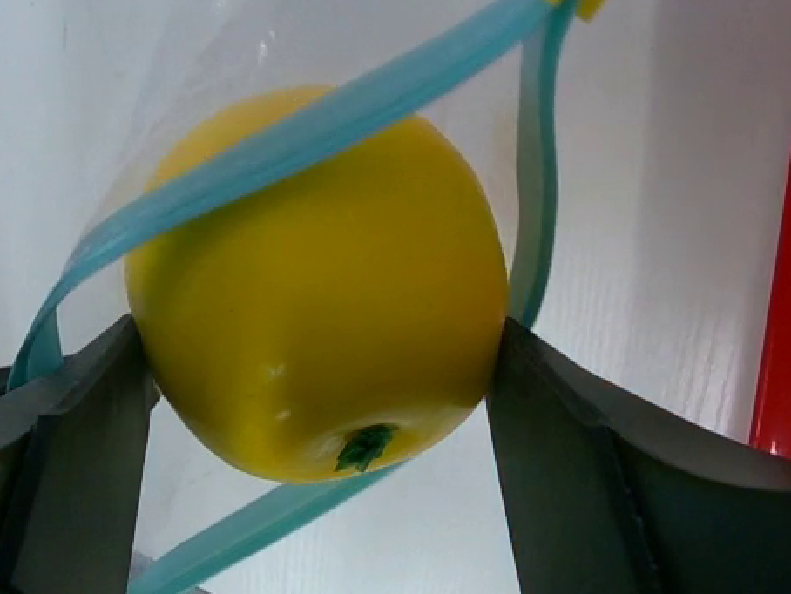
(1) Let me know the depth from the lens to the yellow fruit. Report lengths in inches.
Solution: ~4.4 inches
